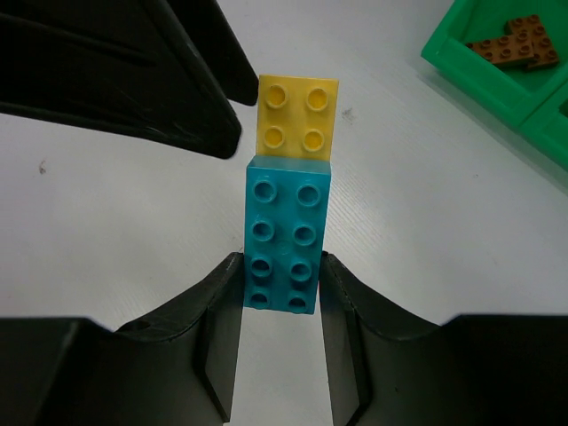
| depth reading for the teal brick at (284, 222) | 5.2 in |
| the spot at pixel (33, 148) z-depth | 16.3 in |
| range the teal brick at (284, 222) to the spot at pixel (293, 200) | 0.4 in |
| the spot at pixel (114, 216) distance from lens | 14.6 in |
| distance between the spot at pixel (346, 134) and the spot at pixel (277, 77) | 9.5 in |
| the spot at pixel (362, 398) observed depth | 2.5 in |
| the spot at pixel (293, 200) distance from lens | 5.1 in |
